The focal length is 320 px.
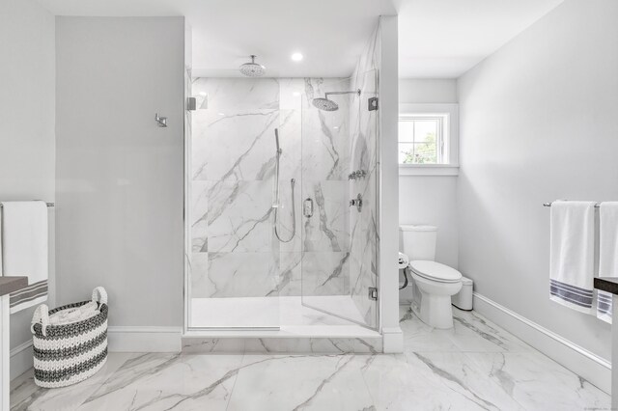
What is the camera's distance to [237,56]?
2832 millimetres

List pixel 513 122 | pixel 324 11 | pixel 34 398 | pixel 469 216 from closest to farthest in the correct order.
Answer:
1. pixel 34 398
2. pixel 324 11
3. pixel 513 122
4. pixel 469 216

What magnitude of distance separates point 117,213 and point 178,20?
4.68 ft

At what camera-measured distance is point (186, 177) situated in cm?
225

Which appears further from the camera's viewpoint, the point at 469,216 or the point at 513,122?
the point at 469,216

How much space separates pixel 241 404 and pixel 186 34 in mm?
2407

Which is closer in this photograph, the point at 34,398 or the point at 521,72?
the point at 34,398

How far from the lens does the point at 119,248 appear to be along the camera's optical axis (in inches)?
88.0

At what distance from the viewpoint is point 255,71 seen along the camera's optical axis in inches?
93.1

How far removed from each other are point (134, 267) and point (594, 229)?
2.92m

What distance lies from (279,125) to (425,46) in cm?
141

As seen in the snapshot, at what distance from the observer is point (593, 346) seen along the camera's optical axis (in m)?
1.84

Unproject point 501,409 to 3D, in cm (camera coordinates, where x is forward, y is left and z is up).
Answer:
(159, -97, -103)

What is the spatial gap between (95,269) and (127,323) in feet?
1.46

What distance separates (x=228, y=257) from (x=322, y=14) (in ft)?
6.04

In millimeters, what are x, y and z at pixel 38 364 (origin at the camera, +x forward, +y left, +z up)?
(1777, 1522, -892)

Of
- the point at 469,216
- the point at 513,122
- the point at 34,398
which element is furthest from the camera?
the point at 469,216

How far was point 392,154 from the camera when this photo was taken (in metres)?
2.22

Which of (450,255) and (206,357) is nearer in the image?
(206,357)

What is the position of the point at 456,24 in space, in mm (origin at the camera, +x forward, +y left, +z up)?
(2305, -1073, 1319)

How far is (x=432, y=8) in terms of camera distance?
6.89ft

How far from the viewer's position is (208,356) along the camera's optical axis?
84.4 inches

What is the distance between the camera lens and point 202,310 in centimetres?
234
